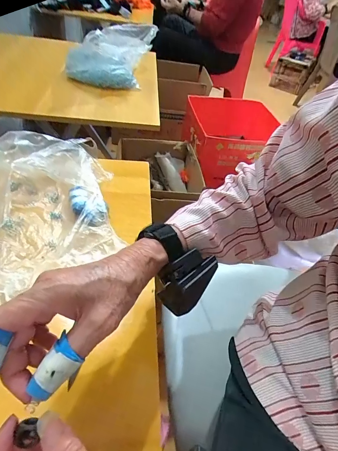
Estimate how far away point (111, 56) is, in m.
0.698
